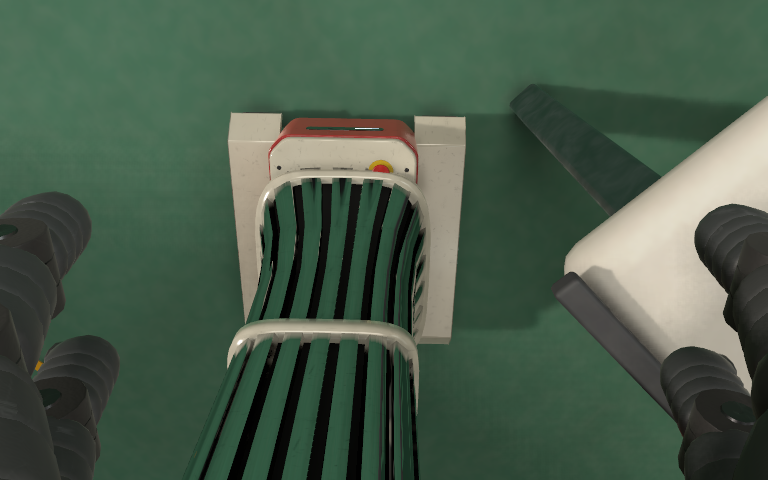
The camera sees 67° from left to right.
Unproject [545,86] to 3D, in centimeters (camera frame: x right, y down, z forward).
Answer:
(34.7, -32.9, 124.1)

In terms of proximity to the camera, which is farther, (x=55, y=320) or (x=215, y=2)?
(x=55, y=320)

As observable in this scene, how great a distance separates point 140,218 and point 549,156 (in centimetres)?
96.6

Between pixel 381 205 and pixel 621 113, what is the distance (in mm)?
603

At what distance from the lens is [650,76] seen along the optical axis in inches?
48.43

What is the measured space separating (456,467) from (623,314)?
133.4 centimetres

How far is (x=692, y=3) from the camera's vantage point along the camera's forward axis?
117.0cm

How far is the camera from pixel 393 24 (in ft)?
3.913

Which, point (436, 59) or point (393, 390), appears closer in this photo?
point (393, 390)

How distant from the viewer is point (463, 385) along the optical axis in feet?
5.150

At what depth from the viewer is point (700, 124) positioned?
1.271 metres

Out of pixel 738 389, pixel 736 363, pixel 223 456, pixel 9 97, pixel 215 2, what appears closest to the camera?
pixel 738 389

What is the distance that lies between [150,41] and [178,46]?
0.058m

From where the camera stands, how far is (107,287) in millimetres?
1456

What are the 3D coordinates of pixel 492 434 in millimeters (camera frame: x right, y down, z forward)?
(308, 552, 1639)

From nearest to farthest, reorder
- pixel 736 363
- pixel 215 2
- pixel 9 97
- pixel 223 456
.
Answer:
1. pixel 736 363
2. pixel 223 456
3. pixel 215 2
4. pixel 9 97

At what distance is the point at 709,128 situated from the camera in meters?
1.275

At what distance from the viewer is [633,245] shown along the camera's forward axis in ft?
1.563

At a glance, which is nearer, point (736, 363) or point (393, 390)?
point (736, 363)

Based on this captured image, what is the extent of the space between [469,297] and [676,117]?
2.043 feet

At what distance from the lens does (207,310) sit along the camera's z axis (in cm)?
148.0

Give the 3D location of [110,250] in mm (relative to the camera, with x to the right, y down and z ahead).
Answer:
(-668, 26, 1413)

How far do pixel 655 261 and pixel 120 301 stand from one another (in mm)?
1345
